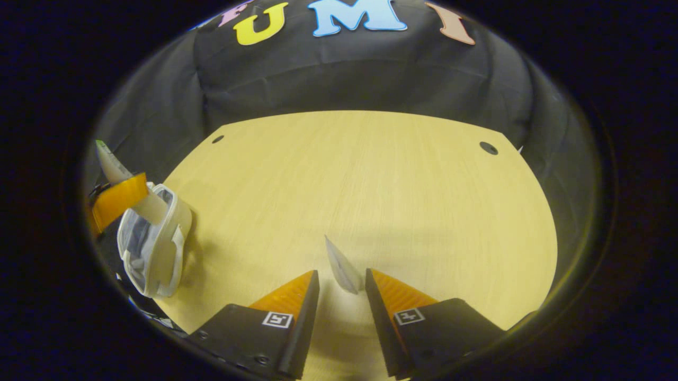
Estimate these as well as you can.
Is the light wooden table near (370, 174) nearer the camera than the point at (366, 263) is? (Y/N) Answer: N.
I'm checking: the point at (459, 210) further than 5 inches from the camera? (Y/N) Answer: Y.
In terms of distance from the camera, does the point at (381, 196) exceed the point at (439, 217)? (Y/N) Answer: Y.
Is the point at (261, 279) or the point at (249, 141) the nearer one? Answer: point at (261, 279)
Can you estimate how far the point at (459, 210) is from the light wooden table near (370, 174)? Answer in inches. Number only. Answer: 6.0
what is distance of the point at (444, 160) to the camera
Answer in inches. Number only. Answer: 10.6
